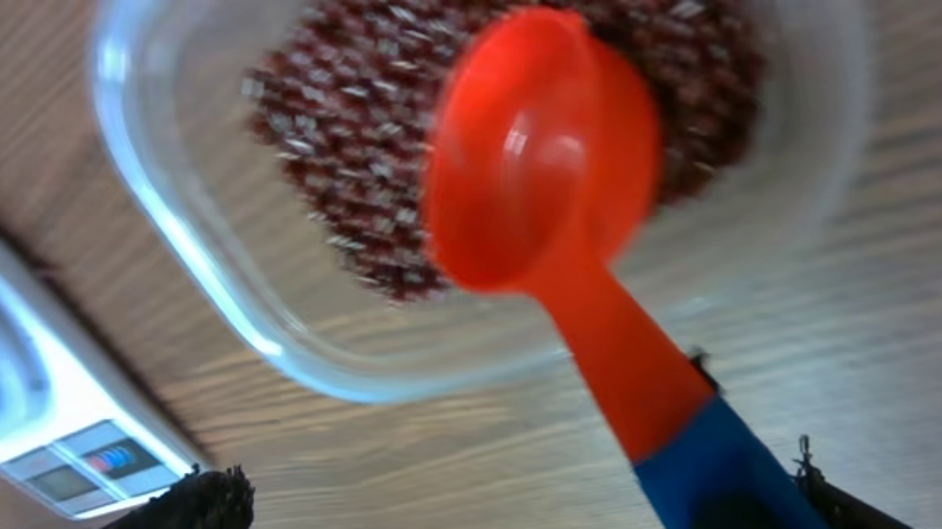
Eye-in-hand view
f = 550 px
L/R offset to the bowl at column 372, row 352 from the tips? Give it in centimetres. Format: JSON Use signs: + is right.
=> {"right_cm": -6.6}
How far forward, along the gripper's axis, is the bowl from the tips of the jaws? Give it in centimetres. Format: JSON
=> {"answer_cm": 14.1}
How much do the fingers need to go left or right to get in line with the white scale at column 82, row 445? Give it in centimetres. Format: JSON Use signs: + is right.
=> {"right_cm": -25.4}
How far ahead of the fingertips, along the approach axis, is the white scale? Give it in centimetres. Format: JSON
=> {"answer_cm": 17.7}
